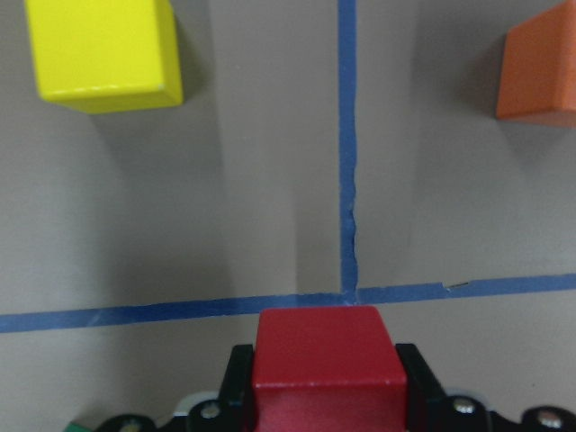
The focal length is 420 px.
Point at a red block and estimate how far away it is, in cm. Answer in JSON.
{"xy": [328, 373], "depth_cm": 13.3}
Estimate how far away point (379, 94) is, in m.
0.223
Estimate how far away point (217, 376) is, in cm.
23.4
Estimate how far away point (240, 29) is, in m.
0.212
